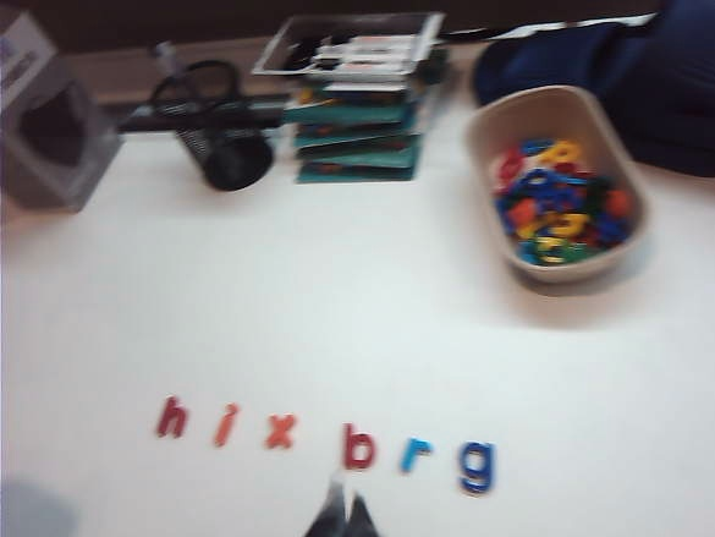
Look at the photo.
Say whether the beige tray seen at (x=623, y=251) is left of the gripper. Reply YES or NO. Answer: NO
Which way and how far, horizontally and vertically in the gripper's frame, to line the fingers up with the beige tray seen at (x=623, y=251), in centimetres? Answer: right 16.0 centimetres / down 9.7 centimetres
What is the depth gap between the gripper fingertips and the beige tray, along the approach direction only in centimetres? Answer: 28.7 centimetres
